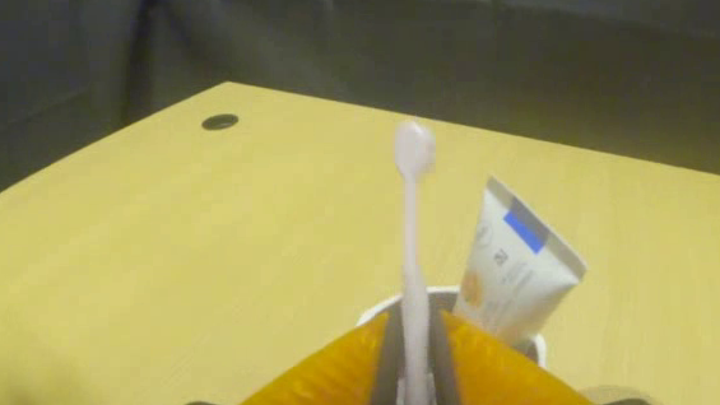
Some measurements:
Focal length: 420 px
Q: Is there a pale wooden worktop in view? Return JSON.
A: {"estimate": true}
